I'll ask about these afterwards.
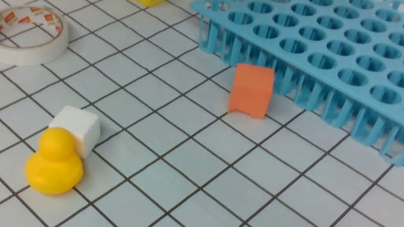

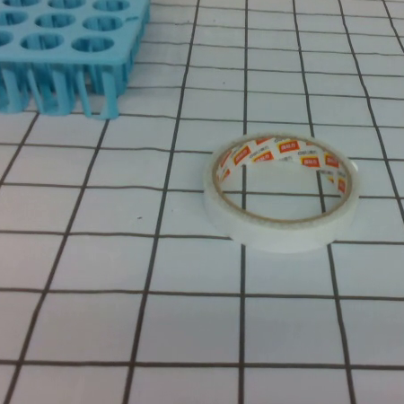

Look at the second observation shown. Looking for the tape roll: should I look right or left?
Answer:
right
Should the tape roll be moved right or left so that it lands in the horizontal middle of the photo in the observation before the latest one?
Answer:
right
